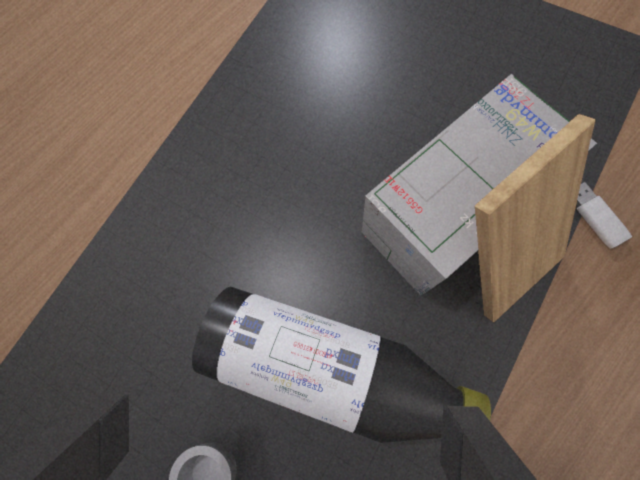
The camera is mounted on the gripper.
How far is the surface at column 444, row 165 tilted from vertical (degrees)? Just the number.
90
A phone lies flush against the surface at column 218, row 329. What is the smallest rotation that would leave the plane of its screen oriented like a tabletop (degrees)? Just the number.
4
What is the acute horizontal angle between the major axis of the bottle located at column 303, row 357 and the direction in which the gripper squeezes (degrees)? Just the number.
17
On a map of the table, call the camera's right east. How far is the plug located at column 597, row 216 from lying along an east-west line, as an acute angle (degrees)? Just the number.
61
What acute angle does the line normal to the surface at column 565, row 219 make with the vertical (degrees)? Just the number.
63
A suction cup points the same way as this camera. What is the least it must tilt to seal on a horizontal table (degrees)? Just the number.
16
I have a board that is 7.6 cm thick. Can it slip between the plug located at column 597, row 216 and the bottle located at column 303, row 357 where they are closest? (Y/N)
Y.
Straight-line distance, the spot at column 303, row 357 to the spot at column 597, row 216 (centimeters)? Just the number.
20.7
